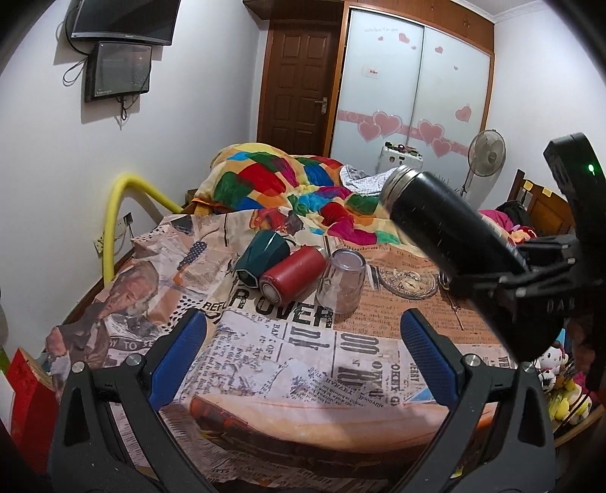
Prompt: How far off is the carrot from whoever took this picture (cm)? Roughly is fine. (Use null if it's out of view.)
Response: null

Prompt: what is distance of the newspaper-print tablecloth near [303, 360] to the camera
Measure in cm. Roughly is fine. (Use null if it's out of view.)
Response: 29 cm

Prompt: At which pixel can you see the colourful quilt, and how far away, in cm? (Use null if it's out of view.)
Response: [288, 186], 87 cm

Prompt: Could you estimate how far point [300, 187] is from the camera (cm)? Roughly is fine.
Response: 98 cm

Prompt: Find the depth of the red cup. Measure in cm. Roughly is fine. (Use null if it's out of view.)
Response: 35 cm

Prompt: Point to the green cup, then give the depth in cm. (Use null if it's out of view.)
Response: [261, 262], 37 cm

